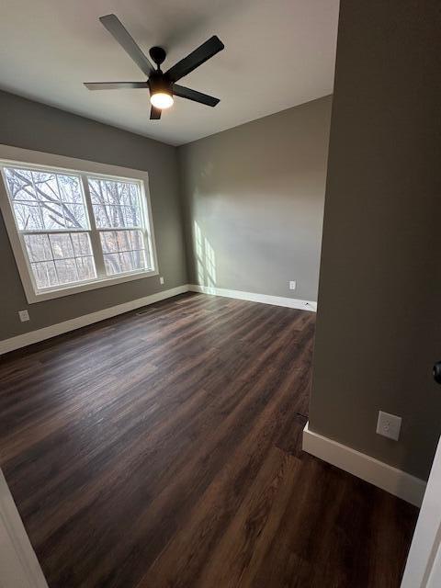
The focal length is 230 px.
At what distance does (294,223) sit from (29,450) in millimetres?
3578

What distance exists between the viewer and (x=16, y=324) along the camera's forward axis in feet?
8.96

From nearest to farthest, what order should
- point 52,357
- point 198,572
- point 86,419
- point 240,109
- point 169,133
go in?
point 198,572 → point 86,419 → point 52,357 → point 240,109 → point 169,133

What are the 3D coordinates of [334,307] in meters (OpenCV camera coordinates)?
(0.53, 0.06, 1.08)

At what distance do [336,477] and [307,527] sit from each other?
303mm

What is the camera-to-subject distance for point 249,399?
5.85ft

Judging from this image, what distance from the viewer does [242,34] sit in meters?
1.82

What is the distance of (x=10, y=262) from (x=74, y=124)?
1.88 meters

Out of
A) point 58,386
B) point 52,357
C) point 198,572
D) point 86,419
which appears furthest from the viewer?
point 52,357

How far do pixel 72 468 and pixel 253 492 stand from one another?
3.33ft

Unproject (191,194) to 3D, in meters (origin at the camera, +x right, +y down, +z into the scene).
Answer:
(-0.54, -1.87, 4.39)

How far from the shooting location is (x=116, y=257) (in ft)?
12.2

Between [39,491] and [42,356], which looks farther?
[42,356]

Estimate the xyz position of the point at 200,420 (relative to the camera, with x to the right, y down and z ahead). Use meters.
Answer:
(-0.14, 0.87, 1.61)

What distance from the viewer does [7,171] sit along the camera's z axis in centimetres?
258

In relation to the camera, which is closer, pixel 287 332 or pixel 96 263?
pixel 287 332

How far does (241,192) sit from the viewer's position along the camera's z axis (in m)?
3.78

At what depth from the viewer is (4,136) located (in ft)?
8.08

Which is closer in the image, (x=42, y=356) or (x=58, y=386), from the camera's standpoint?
(x=58, y=386)

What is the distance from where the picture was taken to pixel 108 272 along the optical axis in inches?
143

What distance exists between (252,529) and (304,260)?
3046 millimetres

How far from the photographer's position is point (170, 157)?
424 centimetres

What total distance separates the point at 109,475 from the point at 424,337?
1651 mm
